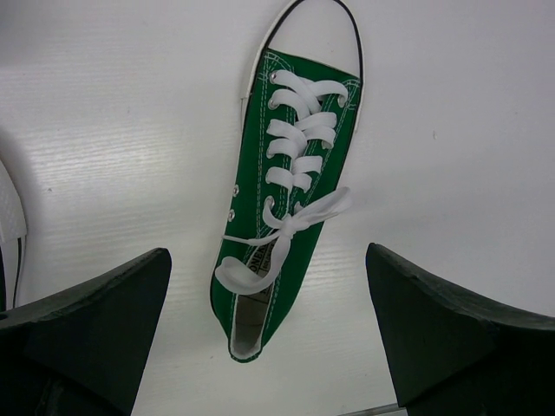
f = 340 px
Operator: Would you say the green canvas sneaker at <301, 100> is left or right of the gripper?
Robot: To center on the green canvas sneaker at <301, 100>, the arm must translate right.
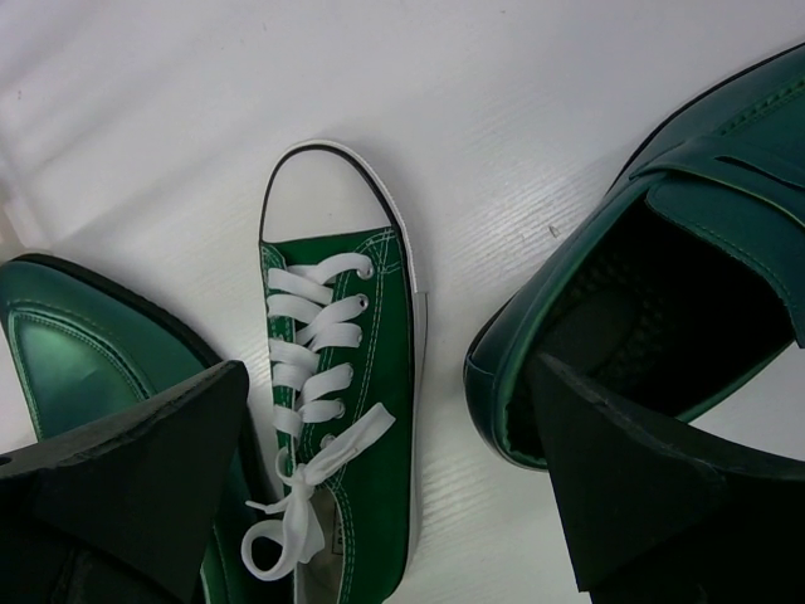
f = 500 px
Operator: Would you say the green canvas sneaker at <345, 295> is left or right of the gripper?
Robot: To center on the green canvas sneaker at <345, 295>, the arm must translate left.
